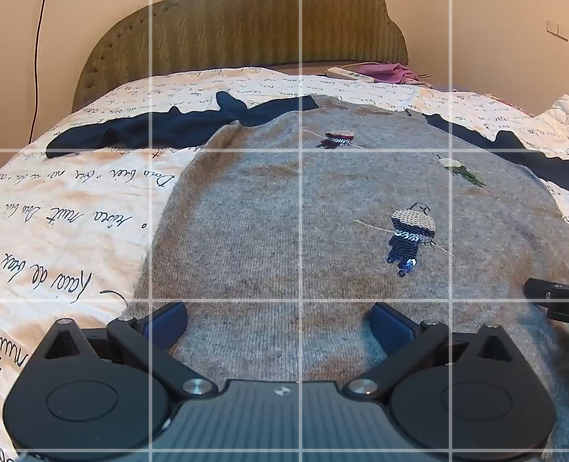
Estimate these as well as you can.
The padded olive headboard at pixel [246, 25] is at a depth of 0.91 m.
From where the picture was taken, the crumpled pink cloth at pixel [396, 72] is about 0.85 m away.
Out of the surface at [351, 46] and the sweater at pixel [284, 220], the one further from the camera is the surface at [351, 46].
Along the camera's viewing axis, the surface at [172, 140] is 0.30 m out.
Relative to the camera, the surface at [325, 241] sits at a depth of 0.18 m.
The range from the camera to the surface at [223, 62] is 0.95 m.
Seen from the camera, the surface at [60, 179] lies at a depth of 0.25 m.
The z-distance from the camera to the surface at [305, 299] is 0.14 m.
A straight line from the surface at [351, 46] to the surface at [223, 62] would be 0.82 m long.
